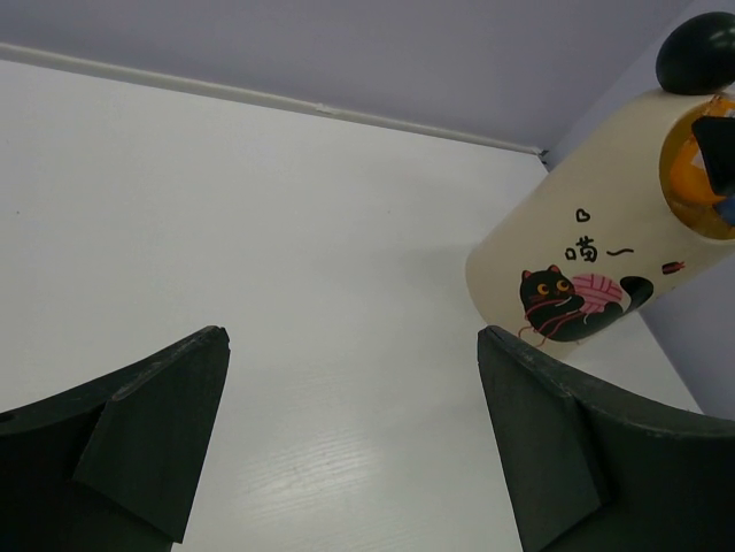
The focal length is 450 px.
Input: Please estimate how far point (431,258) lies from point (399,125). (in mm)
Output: around 303 millimeters
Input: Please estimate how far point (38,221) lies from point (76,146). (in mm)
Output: around 112 millimeters
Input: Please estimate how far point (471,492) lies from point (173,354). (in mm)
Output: around 427 millimeters
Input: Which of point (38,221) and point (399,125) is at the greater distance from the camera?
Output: point (399,125)
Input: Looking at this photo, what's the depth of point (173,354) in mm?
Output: around 113 millimeters
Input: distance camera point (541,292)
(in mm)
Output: around 538 millimeters
